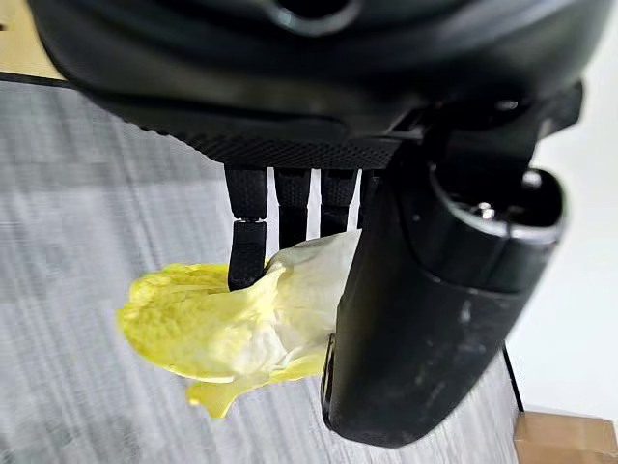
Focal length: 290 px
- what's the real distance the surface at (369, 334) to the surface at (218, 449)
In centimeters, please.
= 81.3
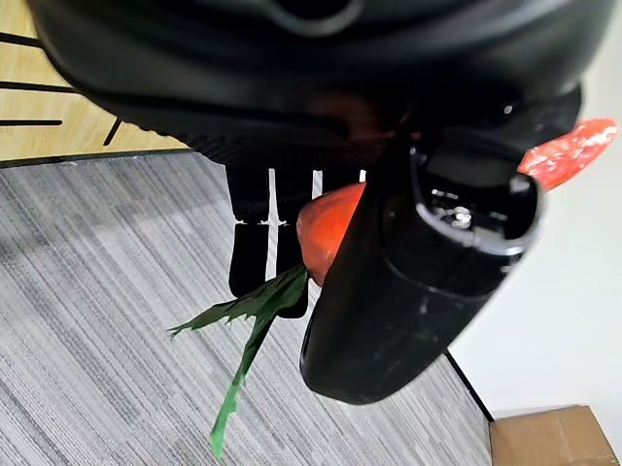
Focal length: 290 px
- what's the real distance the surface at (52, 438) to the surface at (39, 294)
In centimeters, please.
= 27.5
